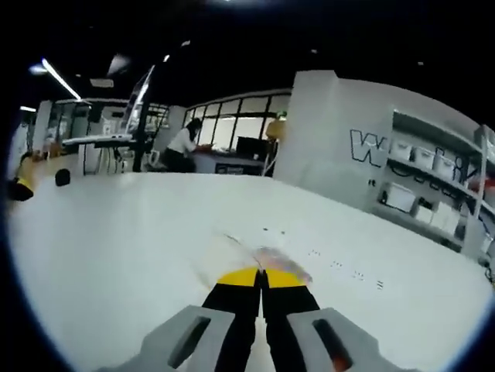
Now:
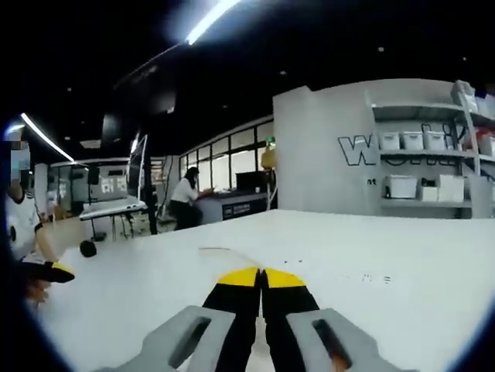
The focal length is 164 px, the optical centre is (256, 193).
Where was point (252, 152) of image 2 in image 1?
[260, 120]
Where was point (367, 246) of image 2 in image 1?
[360, 240]
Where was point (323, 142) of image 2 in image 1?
[334, 129]
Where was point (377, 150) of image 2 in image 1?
[386, 154]
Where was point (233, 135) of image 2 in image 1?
[246, 99]
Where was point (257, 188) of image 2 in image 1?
[256, 155]
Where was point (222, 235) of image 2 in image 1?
[205, 185]
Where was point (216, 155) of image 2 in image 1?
[224, 115]
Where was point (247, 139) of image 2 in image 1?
[259, 107]
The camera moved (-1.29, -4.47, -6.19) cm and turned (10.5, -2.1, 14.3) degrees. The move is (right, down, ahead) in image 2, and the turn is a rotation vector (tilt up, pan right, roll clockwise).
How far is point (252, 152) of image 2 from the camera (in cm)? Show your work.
Same point in image 1: (260, 120)
Lens distortion: too large to triangulate
Depth ≈ 414.2 cm
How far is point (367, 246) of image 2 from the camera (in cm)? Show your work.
Same point in image 1: (360, 240)
Lens distortion: too large to triangulate
Depth ≈ 37.4 cm
